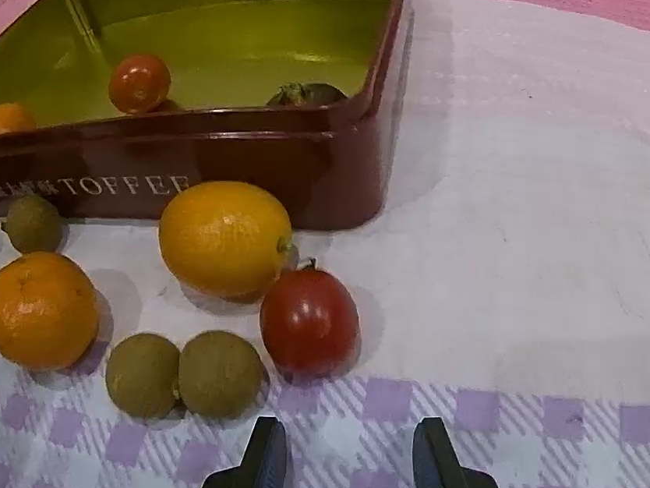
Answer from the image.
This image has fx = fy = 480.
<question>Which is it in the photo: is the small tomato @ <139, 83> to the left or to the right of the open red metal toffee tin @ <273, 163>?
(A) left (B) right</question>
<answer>(A) left</answer>
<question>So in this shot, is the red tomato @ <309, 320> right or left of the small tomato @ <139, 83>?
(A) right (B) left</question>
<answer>(A) right</answer>
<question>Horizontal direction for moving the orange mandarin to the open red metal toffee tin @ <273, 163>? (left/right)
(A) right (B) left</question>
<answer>(A) right</answer>
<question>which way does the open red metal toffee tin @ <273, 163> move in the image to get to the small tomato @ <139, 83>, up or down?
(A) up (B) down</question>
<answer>(A) up</answer>
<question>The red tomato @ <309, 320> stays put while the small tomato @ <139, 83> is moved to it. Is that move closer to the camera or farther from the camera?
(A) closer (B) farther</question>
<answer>(A) closer</answer>
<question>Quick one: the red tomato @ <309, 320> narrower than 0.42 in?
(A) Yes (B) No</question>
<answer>(B) No</answer>
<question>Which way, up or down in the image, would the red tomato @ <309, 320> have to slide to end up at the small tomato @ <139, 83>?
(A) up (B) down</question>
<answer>(A) up</answer>
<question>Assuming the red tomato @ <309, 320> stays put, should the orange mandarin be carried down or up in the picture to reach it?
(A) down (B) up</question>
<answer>(A) down</answer>
